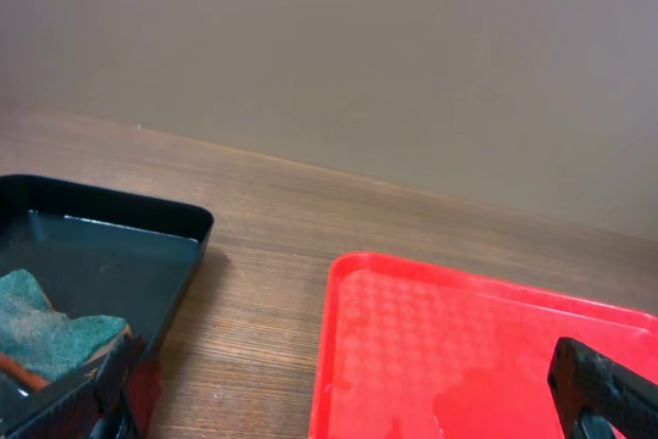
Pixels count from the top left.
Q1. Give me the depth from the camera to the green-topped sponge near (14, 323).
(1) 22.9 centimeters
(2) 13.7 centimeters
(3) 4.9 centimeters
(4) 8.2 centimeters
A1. 1

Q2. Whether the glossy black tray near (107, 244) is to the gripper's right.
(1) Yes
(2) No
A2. 2

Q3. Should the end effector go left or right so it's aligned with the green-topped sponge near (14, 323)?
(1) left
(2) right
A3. 1

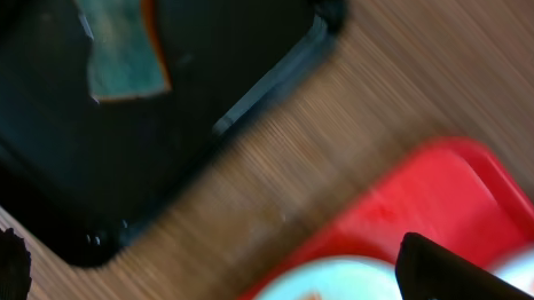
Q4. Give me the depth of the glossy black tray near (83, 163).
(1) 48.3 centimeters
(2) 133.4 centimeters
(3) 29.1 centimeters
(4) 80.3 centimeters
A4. 3

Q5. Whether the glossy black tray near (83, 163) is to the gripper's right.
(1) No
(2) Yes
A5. 1

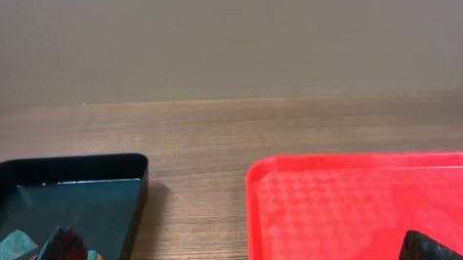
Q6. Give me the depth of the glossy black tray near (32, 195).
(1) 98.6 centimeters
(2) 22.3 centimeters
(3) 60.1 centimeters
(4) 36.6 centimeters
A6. 4

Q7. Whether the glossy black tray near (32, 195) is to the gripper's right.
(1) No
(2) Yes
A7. 1

